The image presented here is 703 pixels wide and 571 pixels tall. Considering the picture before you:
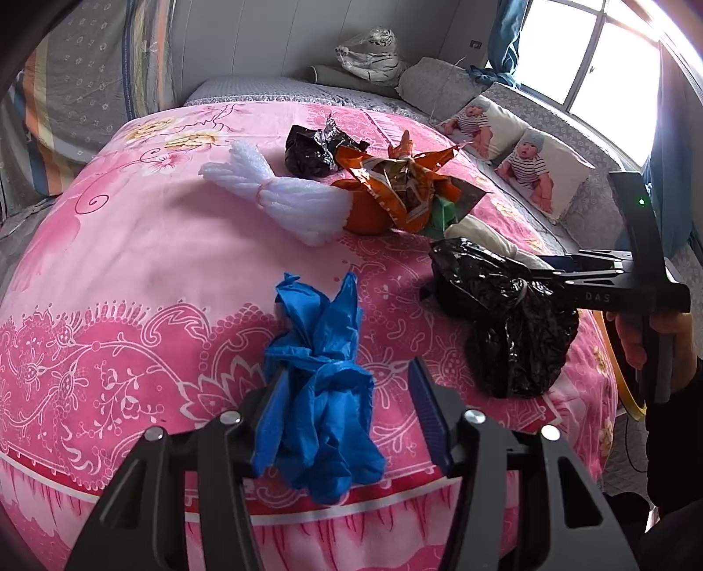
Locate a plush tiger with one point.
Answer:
(374,48)

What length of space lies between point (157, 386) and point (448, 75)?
219.1cm

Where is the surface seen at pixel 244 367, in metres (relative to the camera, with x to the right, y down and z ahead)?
(-0.058, 0.037, 0.134)

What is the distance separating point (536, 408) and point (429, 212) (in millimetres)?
169

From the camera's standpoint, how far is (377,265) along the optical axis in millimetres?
208

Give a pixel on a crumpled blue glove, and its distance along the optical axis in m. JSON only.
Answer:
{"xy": [321, 374], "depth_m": 0.108}

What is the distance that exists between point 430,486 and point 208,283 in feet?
0.58

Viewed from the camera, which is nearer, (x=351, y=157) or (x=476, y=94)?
(x=351, y=157)

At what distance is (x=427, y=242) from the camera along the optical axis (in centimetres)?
24.4

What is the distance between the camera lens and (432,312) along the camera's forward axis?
0.19m

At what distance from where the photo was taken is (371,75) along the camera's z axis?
1520mm

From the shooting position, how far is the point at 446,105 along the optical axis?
136.6 cm

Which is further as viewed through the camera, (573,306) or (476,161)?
(476,161)

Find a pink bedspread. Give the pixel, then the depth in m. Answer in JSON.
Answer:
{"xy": [132, 264], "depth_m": 0.154}

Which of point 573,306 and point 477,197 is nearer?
point 573,306

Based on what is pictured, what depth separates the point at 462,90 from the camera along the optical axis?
126.4cm

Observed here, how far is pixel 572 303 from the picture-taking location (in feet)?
0.50

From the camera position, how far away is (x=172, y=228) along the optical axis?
0.18 metres

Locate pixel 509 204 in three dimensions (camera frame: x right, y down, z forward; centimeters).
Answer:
(25.5, -15.4, 36.6)

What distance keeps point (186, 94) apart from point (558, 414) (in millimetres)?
2394

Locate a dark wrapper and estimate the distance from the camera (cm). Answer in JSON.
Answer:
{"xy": [312, 149], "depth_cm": 24.0}
